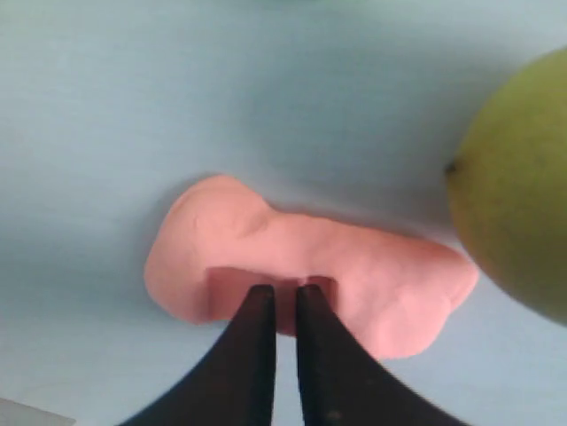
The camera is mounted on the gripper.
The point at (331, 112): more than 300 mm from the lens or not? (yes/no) No
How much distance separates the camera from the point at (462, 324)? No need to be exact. About 131 mm
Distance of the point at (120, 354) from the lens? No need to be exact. About 142 mm
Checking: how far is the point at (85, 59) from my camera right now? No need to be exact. About 121 mm
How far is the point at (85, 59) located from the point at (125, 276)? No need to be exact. About 64 mm
